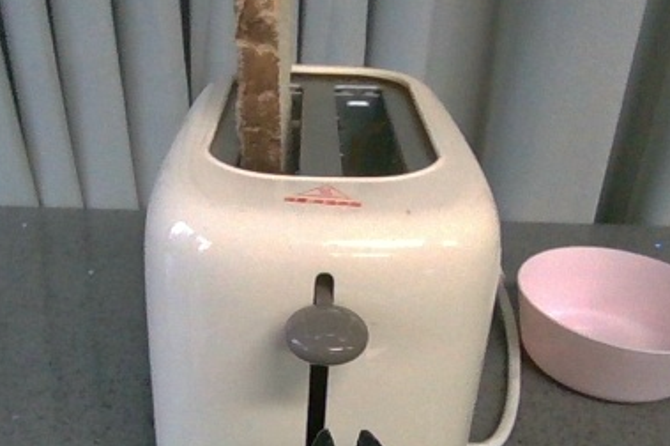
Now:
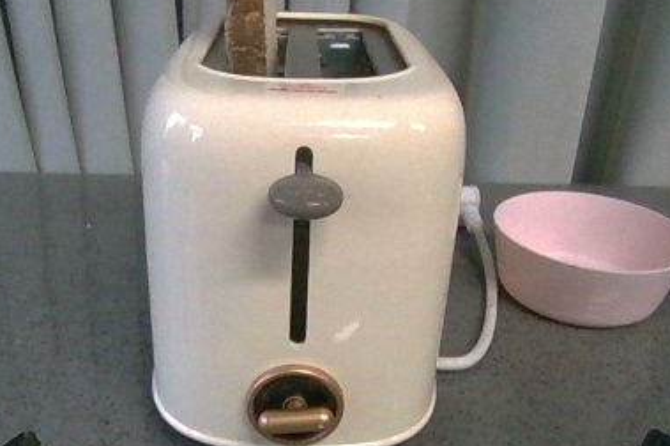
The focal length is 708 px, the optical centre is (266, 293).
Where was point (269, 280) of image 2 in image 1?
[283, 405]
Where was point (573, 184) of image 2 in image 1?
[599, 226]
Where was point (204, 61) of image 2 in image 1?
[212, 144]
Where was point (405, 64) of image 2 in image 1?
[432, 151]
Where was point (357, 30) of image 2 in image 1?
[377, 88]
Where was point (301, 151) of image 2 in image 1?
[321, 277]
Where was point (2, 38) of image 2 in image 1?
[2, 69]
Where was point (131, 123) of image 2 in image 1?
[136, 156]
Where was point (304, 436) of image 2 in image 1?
out of view
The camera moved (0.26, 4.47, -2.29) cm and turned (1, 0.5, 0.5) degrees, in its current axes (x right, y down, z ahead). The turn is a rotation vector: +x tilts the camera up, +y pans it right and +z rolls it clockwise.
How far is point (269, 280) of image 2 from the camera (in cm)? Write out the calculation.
Match in image 1: (283, 405)
Lens distortion: small
With the camera's turn undone = (283, 405) rotated by (-1, -0.5, -0.5) degrees = (278, 418)
Disparity in y = 418 - 280 = 138 px
Pixels from centre = 418 - 293 = 125 px
Depth = (focal length · move down - pixels from centre · move ahead) / disparity = (708 · 4.47 - 125 · (-2.29)) / 138 = (3164.76 - (-286.25)) / 138 = 3451.01 / 138 = 25.0 cm
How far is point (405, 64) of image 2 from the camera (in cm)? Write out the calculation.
Match in image 1: (432, 151)
Lens distortion: small
With the camera's turn undone = (432, 151) rotated by (-1, -0.5, -0.5) degrees = (424, 163)
Disparity in y = 163 - 64 = 99 px
Pixels from centre = 163 - 293 = -130 px
Depth = (focal length · move down - pixels from centre · move ahead) / disparity = (708 · 4.47 - (-130) · (-2.29)) / 99 = (3164.76 - 297.7) / 99 = 2867.06 / 99 = 29.0 cm
